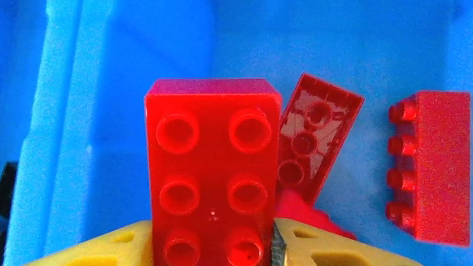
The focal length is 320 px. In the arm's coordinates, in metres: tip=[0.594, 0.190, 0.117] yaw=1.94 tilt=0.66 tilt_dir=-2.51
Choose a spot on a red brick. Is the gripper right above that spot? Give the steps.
Red brick: at (211, 182)
Going straight down, the gripper lands at: (213, 237)
Error right in the image ≈ 0.003 m
Error up in the image ≈ 0.016 m
Image right, in the arm's axes = (cos(yaw), sin(yaw)) = (cos(1.94), sin(1.94)) = (-0.361, 0.933)
Image up, in the arm's axes = (-sin(yaw), cos(yaw)) = (-0.933, -0.361)
Move = error right × image right + error up × image up = 0.003 × (-0.361, 0.933) + 0.016 × (-0.933, -0.361) = (-0.016, -0.003) m
Target = tip + move = (0.594, 0.190) + (-0.016, -0.003) = (0.578, 0.187) m
Length of the move = √((-0.016)² + (-0.003)²) = 0.016 m
Lined up (within 0.02 m)? 0.016 < 0.02, so yes
